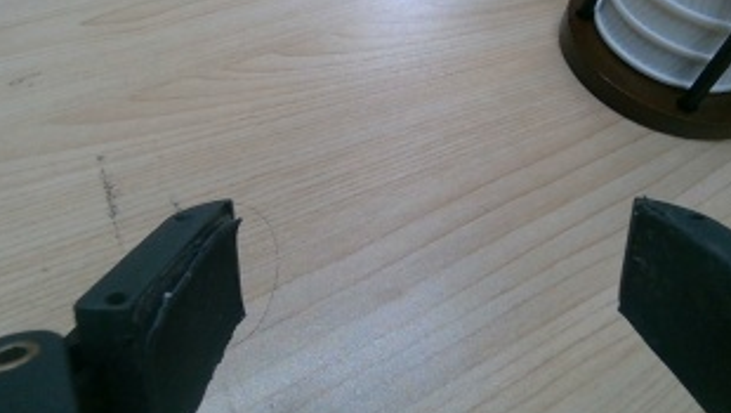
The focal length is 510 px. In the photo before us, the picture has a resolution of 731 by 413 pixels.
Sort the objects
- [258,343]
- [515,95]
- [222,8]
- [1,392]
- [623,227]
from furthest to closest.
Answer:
[222,8], [515,95], [623,227], [258,343], [1,392]

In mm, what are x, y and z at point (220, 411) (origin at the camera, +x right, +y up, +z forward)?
(-42, -59, 149)

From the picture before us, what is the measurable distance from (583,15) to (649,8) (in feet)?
0.120

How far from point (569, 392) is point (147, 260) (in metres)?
0.133

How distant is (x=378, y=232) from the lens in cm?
18.3

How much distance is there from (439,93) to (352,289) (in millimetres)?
98

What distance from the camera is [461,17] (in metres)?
0.249

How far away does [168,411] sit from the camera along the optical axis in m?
0.071

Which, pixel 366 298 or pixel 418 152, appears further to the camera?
pixel 418 152

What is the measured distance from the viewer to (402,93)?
0.219 meters

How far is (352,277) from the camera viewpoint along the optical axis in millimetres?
173

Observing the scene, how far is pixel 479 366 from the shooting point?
6.25 inches

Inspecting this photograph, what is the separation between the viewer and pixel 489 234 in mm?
184

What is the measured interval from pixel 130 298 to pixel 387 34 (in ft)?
0.656

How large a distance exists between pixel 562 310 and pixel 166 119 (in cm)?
16.5

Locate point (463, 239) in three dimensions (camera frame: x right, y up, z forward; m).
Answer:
(0.035, -0.012, 0.182)

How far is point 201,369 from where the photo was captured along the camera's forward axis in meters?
0.081

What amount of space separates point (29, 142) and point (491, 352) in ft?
0.608

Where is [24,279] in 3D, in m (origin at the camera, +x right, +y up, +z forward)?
(-0.110, -0.024, 0.168)

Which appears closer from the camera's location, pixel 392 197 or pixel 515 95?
pixel 392 197

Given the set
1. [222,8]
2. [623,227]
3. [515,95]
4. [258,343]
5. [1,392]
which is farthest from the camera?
[222,8]

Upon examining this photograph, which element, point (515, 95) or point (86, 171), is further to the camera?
point (515, 95)

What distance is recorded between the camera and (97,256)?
0.173 m
